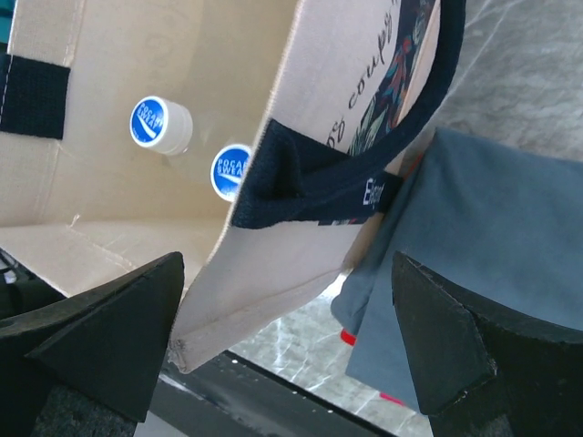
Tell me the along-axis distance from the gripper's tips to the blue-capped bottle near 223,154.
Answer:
I'd say 5.8 centimeters.
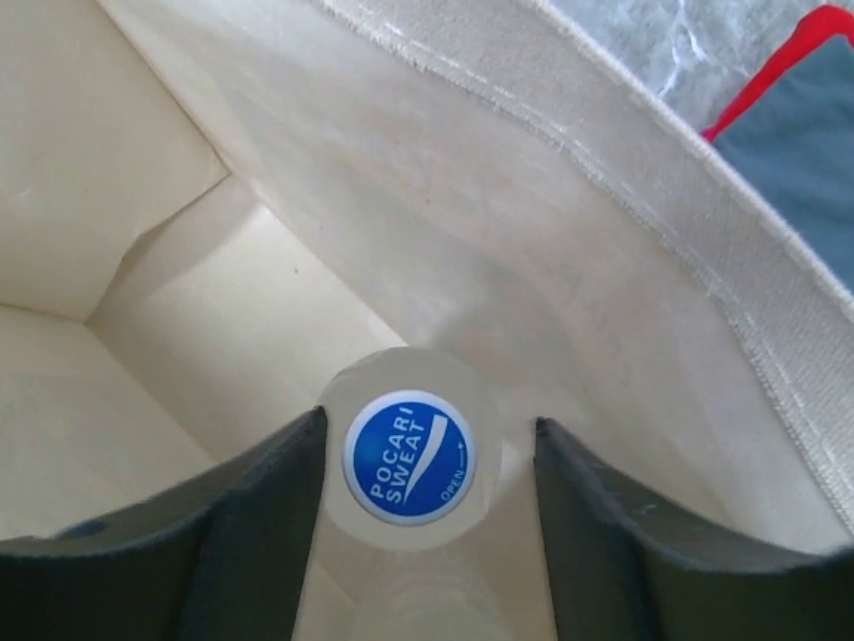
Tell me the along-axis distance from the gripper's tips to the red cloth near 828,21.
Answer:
I'd say 27.3 centimeters.
